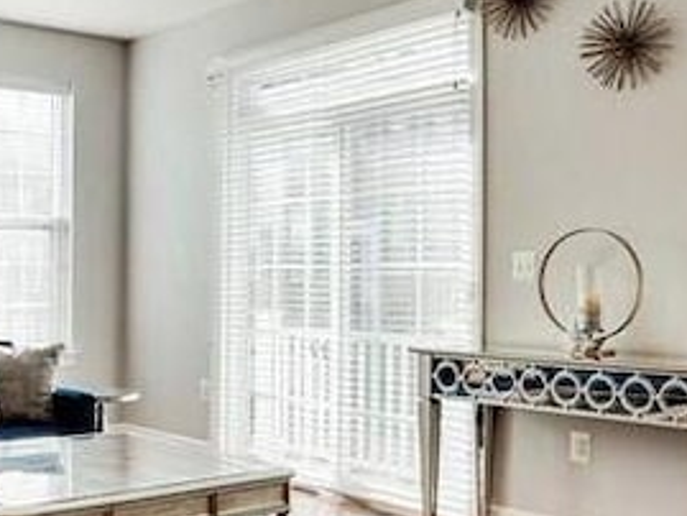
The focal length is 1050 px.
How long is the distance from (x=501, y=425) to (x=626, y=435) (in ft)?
1.90

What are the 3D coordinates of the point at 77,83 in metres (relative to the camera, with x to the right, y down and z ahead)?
(-1.66, -1.09, 6.41)

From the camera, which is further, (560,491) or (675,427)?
(560,491)

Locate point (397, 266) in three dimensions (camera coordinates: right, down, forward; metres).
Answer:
(0.24, 0.04, 4.89)

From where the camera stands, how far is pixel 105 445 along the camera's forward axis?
12.5ft

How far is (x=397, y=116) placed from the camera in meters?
4.89

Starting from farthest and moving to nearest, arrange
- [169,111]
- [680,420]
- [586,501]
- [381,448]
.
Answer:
[169,111] > [381,448] > [586,501] > [680,420]

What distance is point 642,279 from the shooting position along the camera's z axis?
3993 millimetres

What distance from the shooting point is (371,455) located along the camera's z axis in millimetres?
4998

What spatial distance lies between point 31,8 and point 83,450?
3104mm

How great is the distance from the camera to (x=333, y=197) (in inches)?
206

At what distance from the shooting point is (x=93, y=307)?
6472mm

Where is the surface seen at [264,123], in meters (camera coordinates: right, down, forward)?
(-0.43, -0.72, 5.64)

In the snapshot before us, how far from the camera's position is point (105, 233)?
6.56 metres

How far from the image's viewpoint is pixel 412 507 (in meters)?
4.75

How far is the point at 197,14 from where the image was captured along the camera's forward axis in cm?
601

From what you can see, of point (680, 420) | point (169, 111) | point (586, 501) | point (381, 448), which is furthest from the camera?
point (169, 111)

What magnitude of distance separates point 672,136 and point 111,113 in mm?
3809

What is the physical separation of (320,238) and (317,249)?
5 centimetres

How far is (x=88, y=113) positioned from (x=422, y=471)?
137 inches

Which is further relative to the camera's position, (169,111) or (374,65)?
(169,111)

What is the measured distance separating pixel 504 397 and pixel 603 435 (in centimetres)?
46

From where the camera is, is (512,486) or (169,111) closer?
(512,486)
